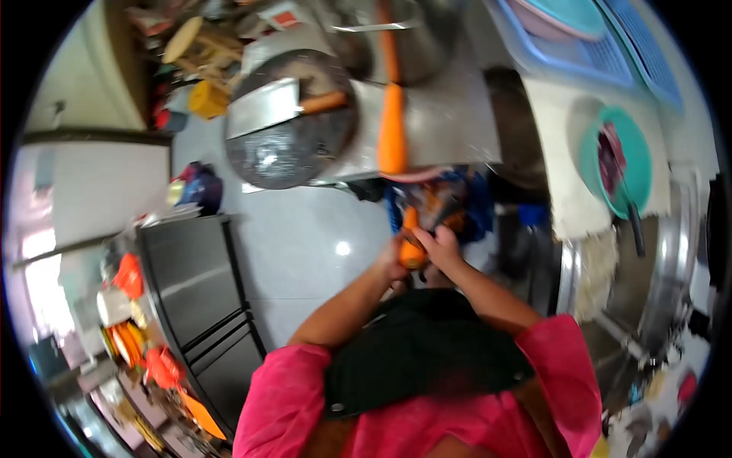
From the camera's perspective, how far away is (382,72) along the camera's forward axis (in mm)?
403

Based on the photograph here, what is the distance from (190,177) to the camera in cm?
118.3

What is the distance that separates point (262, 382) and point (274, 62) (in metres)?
0.65

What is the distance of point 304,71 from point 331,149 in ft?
0.67

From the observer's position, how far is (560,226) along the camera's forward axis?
0.35m

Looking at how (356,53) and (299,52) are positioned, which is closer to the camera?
(356,53)

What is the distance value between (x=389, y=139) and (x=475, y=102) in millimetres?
210

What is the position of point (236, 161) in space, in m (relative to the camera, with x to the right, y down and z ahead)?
(-0.319, -0.172, 0.482)

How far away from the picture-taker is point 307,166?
1.497 feet

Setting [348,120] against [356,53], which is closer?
[356,53]

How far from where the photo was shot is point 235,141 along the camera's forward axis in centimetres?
47.2

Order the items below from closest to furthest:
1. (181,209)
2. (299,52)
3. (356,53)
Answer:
(356,53), (299,52), (181,209)

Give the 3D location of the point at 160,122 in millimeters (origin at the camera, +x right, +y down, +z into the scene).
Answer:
(-1622, -862, 1117)

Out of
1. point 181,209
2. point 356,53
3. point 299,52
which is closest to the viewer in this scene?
point 356,53

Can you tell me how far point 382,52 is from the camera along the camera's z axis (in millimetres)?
341

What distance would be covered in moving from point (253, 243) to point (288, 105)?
1189 millimetres

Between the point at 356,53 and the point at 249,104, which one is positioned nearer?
the point at 356,53

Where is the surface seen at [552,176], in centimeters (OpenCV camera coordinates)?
(34.7, -10.6, 33.4)

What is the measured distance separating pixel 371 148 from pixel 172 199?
59.56 inches

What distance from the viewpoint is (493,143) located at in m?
0.41

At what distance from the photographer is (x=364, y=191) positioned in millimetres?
973

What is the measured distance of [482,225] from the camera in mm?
747

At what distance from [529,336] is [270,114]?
2.086ft
